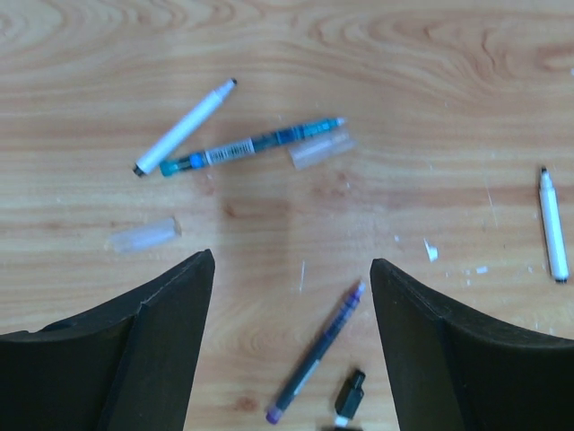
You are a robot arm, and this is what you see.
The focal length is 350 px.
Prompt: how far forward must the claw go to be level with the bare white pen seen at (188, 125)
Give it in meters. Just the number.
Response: 0.100

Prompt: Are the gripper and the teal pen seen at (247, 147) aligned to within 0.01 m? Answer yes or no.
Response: No

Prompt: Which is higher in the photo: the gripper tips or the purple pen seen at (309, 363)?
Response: The gripper tips

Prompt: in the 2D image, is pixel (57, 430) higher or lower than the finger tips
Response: Lower

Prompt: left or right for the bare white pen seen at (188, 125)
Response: left

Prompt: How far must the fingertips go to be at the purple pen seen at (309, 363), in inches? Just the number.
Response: 5.0

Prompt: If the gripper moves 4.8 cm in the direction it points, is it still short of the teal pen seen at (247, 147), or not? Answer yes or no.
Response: Yes

